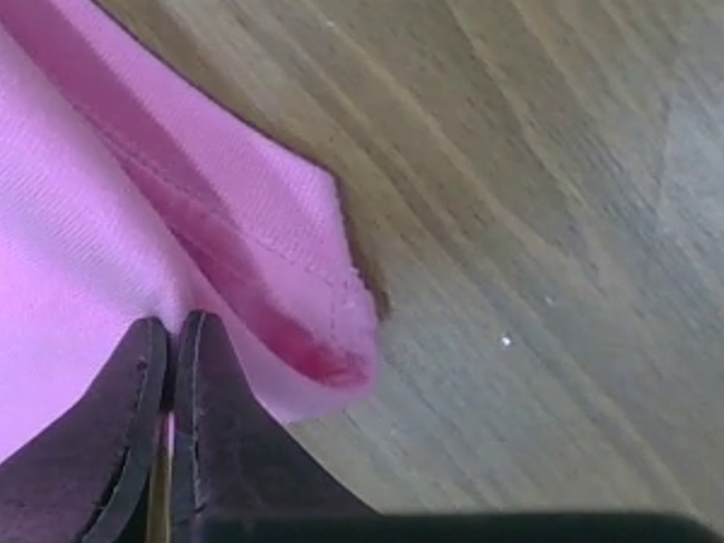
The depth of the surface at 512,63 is 15.4 centimetres.
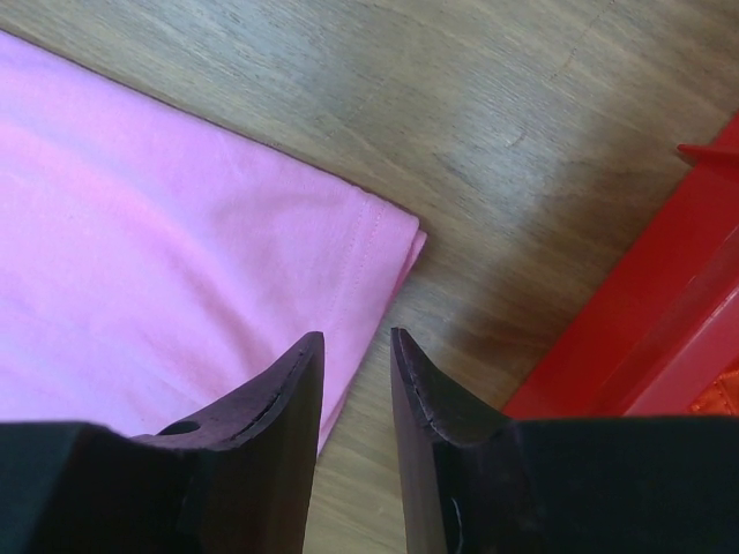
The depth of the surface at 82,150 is 17.6 centimetres.
